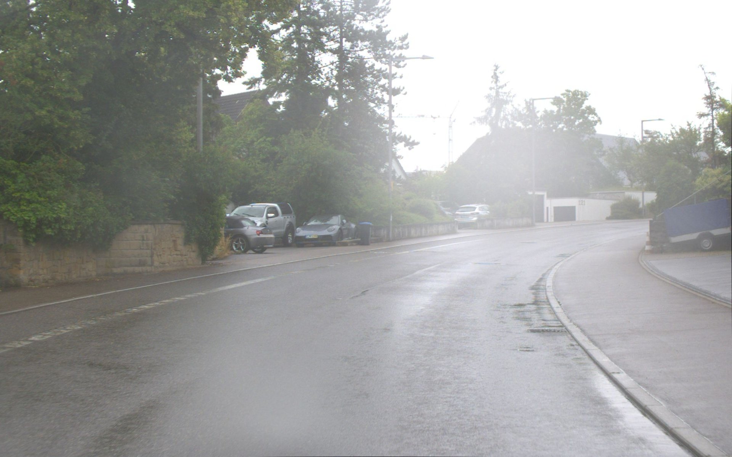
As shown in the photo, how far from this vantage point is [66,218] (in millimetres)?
23628

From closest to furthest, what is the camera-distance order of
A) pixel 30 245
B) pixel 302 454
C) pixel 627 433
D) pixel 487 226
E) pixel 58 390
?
pixel 302 454 < pixel 627 433 < pixel 58 390 < pixel 30 245 < pixel 487 226

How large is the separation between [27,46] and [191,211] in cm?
748

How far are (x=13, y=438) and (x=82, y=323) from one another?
331 inches

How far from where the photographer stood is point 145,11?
26078 millimetres

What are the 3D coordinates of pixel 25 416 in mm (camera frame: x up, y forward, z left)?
(-1379, 9383, 2426)

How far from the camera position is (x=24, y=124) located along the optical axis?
23524mm

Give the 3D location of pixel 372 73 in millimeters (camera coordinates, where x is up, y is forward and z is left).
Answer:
(7402, 64712, -447)

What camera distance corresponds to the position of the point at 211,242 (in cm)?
3339

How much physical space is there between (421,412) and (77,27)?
19.6m

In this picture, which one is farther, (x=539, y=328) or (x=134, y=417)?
(x=539, y=328)

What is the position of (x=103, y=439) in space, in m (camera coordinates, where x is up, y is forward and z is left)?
(-1.40, 8.51, 1.69)

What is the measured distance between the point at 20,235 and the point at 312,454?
16.2 metres

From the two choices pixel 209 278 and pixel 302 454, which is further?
pixel 209 278

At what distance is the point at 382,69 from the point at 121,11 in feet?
116

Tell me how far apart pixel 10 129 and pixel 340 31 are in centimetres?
3980

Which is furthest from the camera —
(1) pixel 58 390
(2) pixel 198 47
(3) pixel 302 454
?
(2) pixel 198 47

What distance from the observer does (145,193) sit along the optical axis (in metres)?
27.5

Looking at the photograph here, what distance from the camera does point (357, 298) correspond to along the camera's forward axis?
73.7ft

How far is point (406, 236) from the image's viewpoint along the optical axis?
59.1 m

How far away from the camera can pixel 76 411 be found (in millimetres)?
9706

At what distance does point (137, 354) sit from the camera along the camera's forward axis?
13.4m

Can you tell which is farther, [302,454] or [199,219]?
[199,219]
